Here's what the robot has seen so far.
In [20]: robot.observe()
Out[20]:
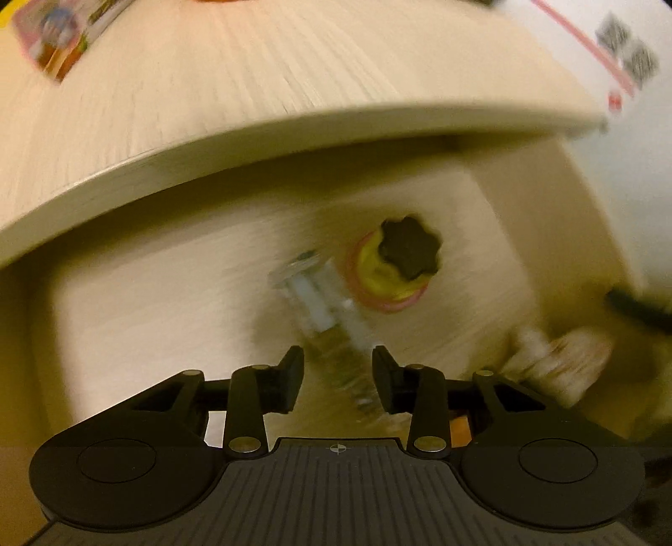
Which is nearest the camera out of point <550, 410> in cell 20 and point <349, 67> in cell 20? When point <550, 410> in cell 20 and point <349, 67> in cell 20 are compared by distance to the camera, the closer is point <550, 410> in cell 20.
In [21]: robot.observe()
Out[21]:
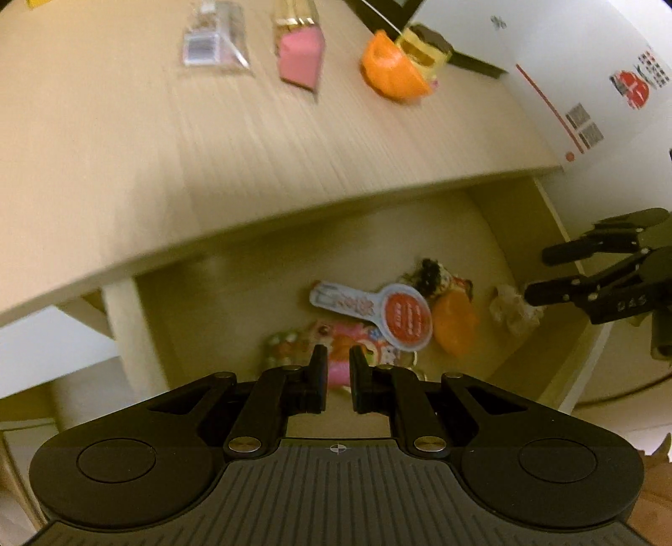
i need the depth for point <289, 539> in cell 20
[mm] The distance from the camera to point <289, 539> in cell 20 comes out to 36 mm.
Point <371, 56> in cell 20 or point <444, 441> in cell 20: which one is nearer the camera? Between point <371, 56> in cell 20 and point <444, 441> in cell 20, the one closer to the camera is point <444, 441> in cell 20.
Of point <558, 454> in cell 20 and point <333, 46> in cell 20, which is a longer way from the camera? Out of point <558, 454> in cell 20 and point <333, 46> in cell 20, the one further from the camera is point <333, 46> in cell 20.
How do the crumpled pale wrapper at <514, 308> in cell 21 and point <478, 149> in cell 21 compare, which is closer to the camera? Between the crumpled pale wrapper at <514, 308> in cell 21 and point <478, 149> in cell 21, the lens is nearest to point <478, 149> in cell 21.
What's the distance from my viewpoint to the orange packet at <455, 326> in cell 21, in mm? The distance between the lens and the orange packet at <455, 326> in cell 21 is 294 mm.
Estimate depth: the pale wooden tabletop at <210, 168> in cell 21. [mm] From where the picture was taken, the pale wooden tabletop at <210, 168> in cell 21 is about 134 mm away.
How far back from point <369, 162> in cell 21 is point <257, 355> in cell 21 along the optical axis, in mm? The difference in camera distance, point <257, 355> in cell 21 minus point <369, 162> in cell 21, is 52 mm.
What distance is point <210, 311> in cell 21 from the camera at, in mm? The photo places point <210, 311> in cell 21 at a depth of 220 mm.
